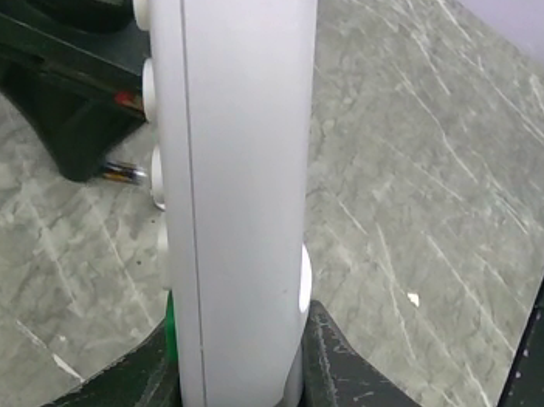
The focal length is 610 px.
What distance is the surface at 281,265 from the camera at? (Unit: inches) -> 3.1
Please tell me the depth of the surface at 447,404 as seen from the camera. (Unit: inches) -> 12.7
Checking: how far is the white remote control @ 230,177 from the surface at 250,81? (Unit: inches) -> 0.5
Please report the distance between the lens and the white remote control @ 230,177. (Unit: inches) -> 2.8
